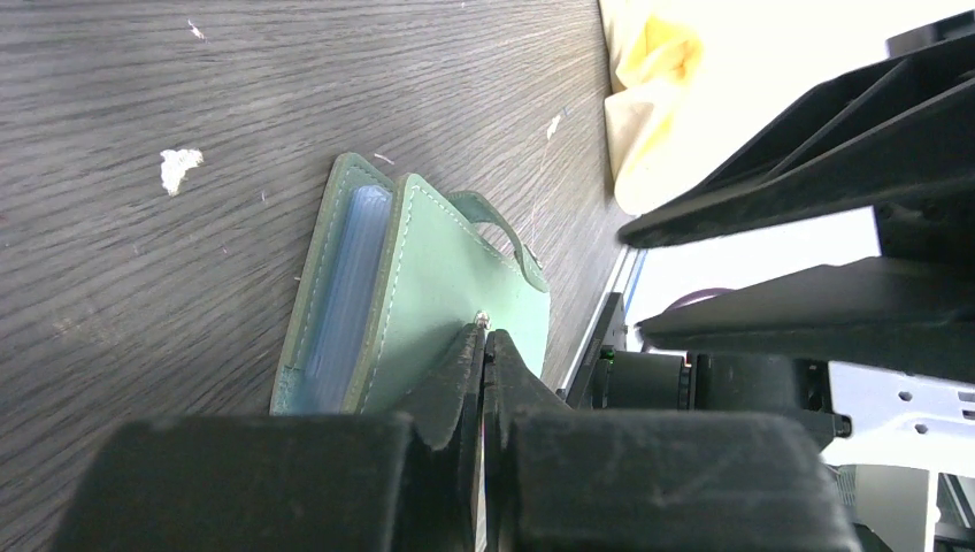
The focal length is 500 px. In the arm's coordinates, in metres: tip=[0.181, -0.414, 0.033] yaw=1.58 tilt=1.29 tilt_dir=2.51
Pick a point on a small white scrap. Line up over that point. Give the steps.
Small white scrap: at (184, 160)
Spot straight below the gripper: (478, 338)
Offset right in the picture ≈ -0.074 m
Offset up in the picture ≈ 0.040 m
Picture right, in the arm's axes = (cos(yaw), sin(yaw)) = (cos(1.58), sin(1.58)) = (-0.009, 1.000)
Picture up, in the arm's axes = (-sin(yaw), cos(yaw)) = (-1.000, -0.009)
Move = offset right · picture right + offset up · picture up = -0.074 · (-0.009, 1.000) + 0.040 · (-1.000, -0.009) = (-0.039, -0.074) m
Target = tip + move = (0.181, -0.414) + (-0.039, -0.074) = (0.142, -0.488) m
Distance to move = √((-0.039)² + (-0.074)²) = 0.084 m
Already lined up (within 0.02 m)? 0.084 ≥ 0.02, so no
